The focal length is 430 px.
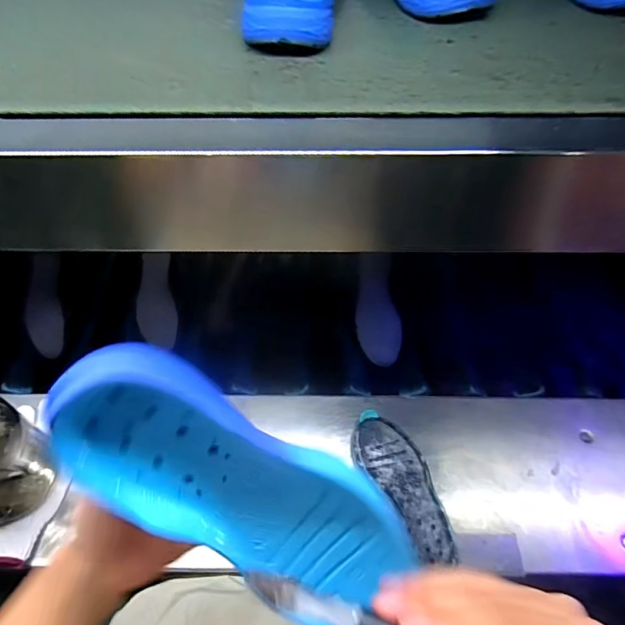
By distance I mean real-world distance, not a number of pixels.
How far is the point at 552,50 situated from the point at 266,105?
0.883 ft

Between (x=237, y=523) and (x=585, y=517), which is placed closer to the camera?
(x=237, y=523)

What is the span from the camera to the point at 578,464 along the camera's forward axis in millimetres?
633

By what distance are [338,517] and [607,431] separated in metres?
0.581

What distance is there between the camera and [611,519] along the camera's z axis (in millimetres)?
598

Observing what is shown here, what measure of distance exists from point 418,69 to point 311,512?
363mm

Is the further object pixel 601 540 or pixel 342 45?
pixel 601 540

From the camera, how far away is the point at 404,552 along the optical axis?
0.258 meters

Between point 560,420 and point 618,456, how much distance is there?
3.51 inches

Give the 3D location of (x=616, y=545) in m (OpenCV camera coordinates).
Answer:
(0.387, 0.306, 0.581)

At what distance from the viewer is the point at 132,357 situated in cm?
21.2

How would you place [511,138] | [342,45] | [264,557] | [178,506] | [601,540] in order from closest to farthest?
[178,506] < [264,557] < [511,138] < [342,45] < [601,540]

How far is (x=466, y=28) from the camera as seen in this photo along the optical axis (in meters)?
0.449

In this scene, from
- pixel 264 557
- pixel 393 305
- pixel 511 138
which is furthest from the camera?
pixel 393 305

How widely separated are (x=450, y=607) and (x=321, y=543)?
0.096m

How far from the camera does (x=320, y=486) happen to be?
0.833 ft

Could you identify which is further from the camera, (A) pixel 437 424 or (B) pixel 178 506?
(A) pixel 437 424

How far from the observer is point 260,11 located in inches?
14.92

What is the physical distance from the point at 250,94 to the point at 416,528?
1.668 ft

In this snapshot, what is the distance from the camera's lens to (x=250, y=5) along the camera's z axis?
0.381 meters

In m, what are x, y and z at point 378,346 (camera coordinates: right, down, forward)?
(0.107, 0.065, 0.755)

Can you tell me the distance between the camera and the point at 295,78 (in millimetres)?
380

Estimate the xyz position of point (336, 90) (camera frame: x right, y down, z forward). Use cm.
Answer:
(1.5, -17.5, 36.7)
